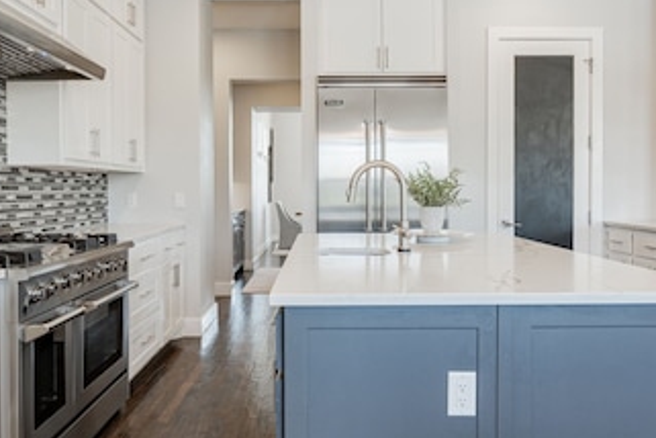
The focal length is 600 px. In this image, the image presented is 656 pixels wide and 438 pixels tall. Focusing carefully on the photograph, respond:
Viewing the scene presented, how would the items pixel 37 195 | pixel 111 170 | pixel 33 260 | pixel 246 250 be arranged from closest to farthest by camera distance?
1. pixel 33 260
2. pixel 37 195
3. pixel 111 170
4. pixel 246 250

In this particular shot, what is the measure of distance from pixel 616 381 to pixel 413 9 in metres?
3.54

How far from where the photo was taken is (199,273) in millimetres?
4561

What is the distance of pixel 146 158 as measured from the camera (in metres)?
4.44

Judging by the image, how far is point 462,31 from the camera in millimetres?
4538

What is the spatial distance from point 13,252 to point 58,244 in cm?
37

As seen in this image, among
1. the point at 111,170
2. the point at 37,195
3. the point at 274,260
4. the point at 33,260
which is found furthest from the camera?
the point at 274,260

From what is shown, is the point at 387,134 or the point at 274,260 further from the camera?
the point at 274,260

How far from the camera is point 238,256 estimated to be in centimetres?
761

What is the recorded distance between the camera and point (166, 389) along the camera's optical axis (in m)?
3.43

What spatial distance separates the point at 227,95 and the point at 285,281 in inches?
199

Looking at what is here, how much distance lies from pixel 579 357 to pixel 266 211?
8045mm

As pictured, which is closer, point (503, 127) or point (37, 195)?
point (37, 195)

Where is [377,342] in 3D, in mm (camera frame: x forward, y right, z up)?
(1523, 124, -310)

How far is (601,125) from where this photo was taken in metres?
4.58

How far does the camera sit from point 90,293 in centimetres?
257

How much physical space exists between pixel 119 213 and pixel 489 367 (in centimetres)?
355

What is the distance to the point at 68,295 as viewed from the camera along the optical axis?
7.67ft

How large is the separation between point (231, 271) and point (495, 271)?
513cm

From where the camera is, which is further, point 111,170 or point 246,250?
point 246,250

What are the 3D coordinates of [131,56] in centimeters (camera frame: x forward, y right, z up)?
(406, -134, 112)

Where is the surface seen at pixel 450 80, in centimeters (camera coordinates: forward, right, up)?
(452, 93, 105)

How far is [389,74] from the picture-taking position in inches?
175
